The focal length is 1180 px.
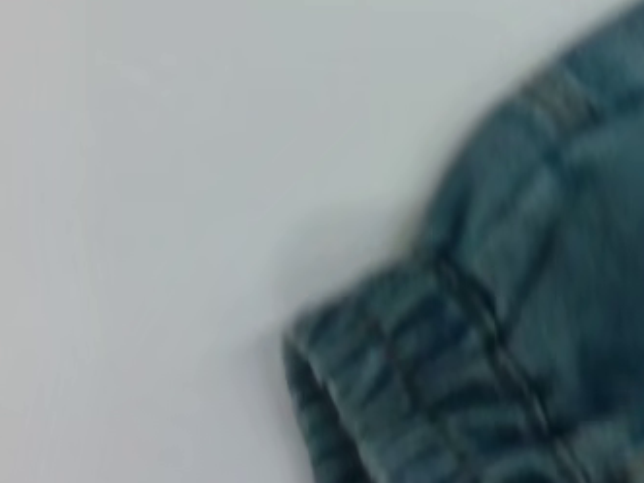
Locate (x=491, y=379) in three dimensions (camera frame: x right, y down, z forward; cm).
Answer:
(4.2, 3.4, 28.9)

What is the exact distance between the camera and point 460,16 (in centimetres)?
34.6

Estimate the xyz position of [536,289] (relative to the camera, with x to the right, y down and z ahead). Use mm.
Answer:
(54, 12, 299)

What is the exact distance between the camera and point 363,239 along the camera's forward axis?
32.2 centimetres

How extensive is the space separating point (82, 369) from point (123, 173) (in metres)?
0.058

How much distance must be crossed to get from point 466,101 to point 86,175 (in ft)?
0.366

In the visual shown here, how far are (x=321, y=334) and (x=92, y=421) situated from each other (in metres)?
0.066

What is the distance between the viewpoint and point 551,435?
0.928ft

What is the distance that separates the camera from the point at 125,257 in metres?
0.331

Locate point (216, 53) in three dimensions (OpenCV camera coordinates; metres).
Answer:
(-0.032, -0.057, 0.354)

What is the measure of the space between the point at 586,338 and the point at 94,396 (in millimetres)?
129

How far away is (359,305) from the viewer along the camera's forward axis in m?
0.299

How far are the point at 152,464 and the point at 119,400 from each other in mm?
20

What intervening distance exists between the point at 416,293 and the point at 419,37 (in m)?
0.087

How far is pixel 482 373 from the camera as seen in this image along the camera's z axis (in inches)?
11.40

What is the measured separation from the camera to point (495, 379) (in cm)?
28.9

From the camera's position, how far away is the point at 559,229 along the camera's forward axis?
306mm

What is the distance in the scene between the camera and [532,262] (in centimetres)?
30.2
